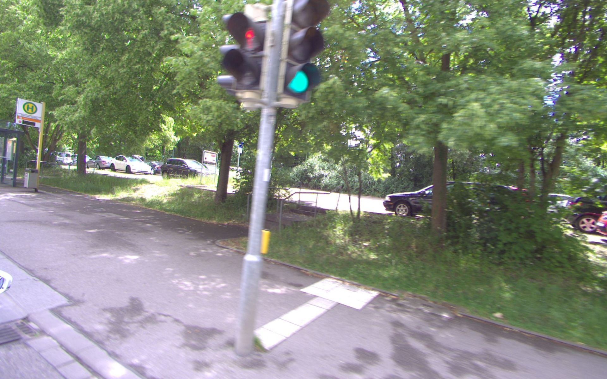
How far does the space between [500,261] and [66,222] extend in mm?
9726

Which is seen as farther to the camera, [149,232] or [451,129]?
[149,232]

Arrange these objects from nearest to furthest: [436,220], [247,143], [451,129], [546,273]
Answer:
[451,129]
[546,273]
[436,220]
[247,143]

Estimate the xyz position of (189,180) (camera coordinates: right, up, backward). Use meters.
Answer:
(-7.12, 1.01, -19.21)

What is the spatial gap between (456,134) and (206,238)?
560 centimetres

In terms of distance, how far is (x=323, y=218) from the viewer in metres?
10.3

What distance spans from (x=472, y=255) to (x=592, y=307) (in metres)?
2.23

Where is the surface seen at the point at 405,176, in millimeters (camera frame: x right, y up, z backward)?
(9765, 2073, -30399)

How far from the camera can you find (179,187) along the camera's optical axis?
51.5ft

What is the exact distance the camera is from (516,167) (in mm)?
8974

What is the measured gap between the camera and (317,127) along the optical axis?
478 centimetres

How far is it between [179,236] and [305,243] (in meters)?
2.92

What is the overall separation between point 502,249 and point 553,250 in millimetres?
943

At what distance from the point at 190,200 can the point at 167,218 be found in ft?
12.0

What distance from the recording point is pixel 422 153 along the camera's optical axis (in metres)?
3.89

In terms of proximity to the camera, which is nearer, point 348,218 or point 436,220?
point 436,220

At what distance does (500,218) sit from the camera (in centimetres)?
731

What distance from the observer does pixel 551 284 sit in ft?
19.5

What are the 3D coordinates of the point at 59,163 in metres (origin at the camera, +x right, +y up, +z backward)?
(-18.22, 2.45, -23.19)

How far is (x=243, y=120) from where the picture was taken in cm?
582

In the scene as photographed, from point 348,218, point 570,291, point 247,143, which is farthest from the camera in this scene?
point 247,143

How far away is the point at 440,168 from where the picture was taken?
7.94 m

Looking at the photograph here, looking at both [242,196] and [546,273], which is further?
[242,196]
